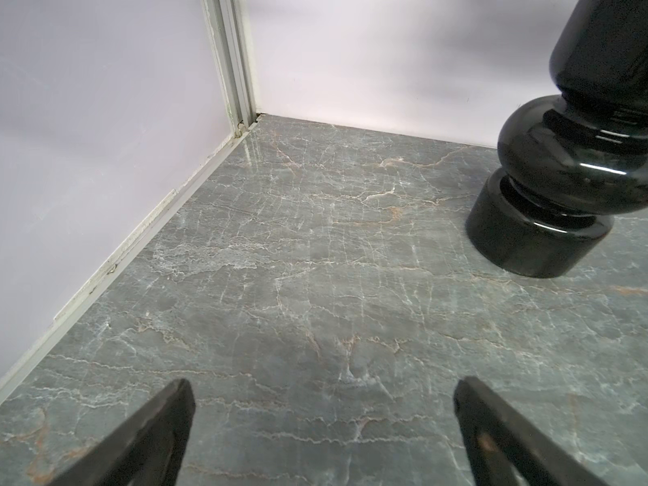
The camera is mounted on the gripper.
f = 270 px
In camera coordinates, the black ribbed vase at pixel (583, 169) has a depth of 17.2 cm.
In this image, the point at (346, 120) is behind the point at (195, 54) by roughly 8.7 cm.
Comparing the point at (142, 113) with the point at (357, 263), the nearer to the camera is the point at (357, 263).
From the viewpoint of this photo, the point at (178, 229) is 26.7 cm away.
